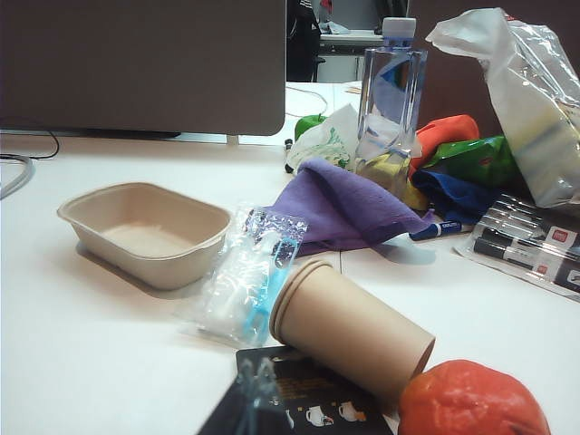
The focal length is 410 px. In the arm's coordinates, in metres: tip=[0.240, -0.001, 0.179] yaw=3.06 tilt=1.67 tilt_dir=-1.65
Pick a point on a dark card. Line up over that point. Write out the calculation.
Dark card: at (307, 409)
Going straight down, the gripper lands: below the image
Error right in the image ≈ 0.021 m
Error up in the image ≈ 0.128 m
Image right, in the arm's axes = (cos(yaw), sin(yaw)) = (cos(3.06), sin(3.06)) = (-0.997, 0.082)
Image up, in the arm's axes = (-sin(yaw), cos(yaw)) = (-0.082, -0.997)
Move = error right · image right + error up · image up = 0.021 · (-0.997, 0.082) + 0.128 · (-0.082, -0.997) = (-0.031, -0.126) m
Goal = tip + move = (0.240, -0.001) + (-0.031, -0.126) = (0.209, -0.127) m
Length of the move = √((-0.031)² + (-0.126)²) = 0.130 m
Lined up before the move (within 0.02 m)? 0.130 ≥ 0.02, so no
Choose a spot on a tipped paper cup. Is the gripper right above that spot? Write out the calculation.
Tipped paper cup: at (348, 327)
Going straight down, the gripper lands: below the image
Error right in the image ≈ 0.046 m
Error up in the image ≈ 0.149 m
Image right, in the arm's axes = (cos(yaw), sin(yaw)) = (cos(3.06), sin(3.06)) = (-0.997, 0.082)
Image up, in the arm's axes = (-sin(yaw), cos(yaw)) = (-0.082, -0.997)
Move = error right · image right + error up · image up = 0.046 · (-0.997, 0.082) + 0.149 · (-0.082, -0.997) = (-0.058, -0.145) m
Goal = tip + move = (0.240, -0.001) + (-0.058, -0.145) = (0.182, -0.146) m
Length of the move = √((-0.058)² + (-0.145)²) = 0.156 m
Lined up (within 0.02 m)? 0.156 ≥ 0.02, so no
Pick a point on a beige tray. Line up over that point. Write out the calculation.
Beige tray: at (145, 232)
Going straight down, the gripper lands: below the image
Error right in the image ≈ -0.166 m
Error up in the image ≈ 0.366 m
Image right, in the arm's axes = (cos(yaw), sin(yaw)) = (cos(3.06), sin(3.06)) = (-0.997, 0.082)
Image up, in the arm's axes = (-sin(yaw), cos(yaw)) = (-0.082, -0.997)
Move = error right · image right + error up · image up = -0.166 · (-0.997, 0.082) + 0.366 · (-0.082, -0.997) = (0.135, -0.379) m
Goal = tip + move = (0.240, -0.001) + (0.135, -0.379) = (0.375, -0.380) m
Length of the move = √(0.135² + (-0.379)²) = 0.402 m
Lined up before the move (within 0.02 m)? 0.402 ≥ 0.02, so no
